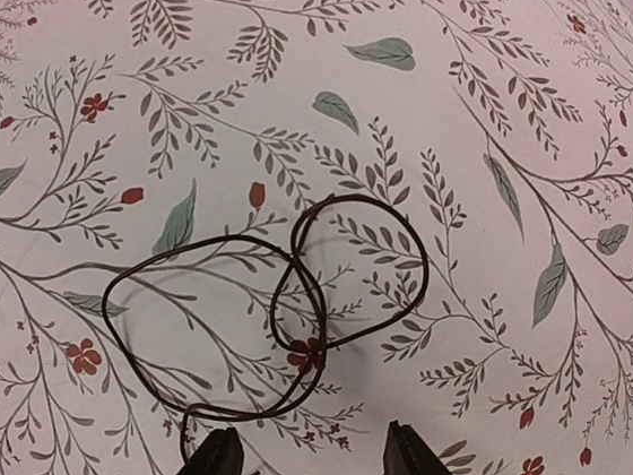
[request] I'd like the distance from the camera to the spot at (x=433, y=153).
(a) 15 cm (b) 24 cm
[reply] a
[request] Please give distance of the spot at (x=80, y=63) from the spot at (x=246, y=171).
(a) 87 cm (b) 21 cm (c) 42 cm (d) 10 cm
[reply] d
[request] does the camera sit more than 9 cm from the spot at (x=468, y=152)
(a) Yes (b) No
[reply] a
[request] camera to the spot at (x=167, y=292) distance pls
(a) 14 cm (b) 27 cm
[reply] a
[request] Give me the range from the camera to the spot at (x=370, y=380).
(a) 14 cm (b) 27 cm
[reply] a
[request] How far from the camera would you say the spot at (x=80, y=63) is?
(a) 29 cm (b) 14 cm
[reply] b
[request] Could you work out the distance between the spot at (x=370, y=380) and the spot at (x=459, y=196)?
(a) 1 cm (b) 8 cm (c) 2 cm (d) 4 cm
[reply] b
